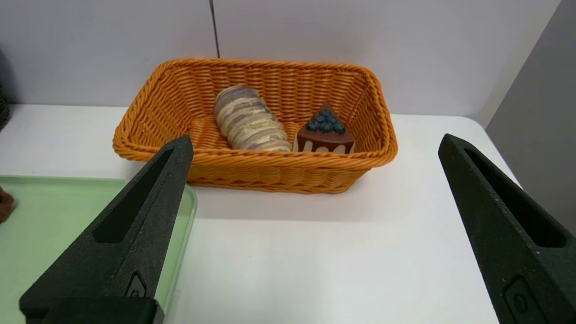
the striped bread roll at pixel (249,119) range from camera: 15.8 inches
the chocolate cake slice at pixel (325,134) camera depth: 15.1 inches
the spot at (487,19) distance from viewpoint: 16.5 inches
